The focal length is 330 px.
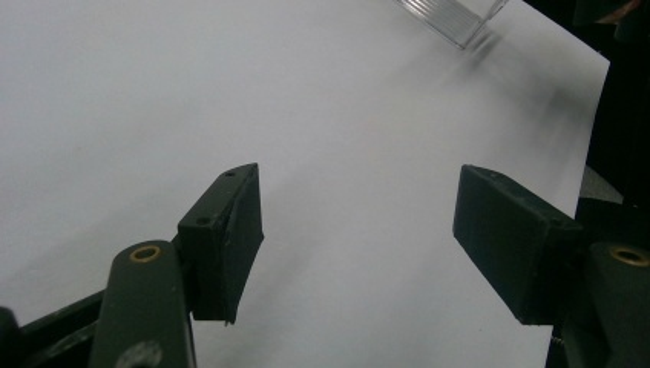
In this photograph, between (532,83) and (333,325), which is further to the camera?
(532,83)

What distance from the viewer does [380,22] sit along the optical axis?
1.018 feet

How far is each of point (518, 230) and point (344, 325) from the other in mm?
99

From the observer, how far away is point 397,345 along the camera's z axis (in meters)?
0.156

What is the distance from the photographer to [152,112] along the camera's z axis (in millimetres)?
179

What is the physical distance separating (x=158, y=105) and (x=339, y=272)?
133mm

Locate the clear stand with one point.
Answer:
[451, 19]

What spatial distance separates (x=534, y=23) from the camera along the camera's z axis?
1.413 feet

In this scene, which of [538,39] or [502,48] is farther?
[538,39]

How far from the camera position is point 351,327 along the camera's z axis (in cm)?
15.4

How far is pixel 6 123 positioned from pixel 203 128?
0.278 ft

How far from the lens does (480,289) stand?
189 mm

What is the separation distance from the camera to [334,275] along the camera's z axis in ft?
0.540

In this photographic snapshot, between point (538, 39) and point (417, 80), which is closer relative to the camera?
point (417, 80)

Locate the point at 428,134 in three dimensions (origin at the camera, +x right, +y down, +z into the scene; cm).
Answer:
(7.7, -3.7, 24.7)

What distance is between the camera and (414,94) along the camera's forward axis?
268 millimetres

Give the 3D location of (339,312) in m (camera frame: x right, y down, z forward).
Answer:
(0.007, 0.060, 0.156)

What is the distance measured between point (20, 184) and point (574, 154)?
39.3 cm
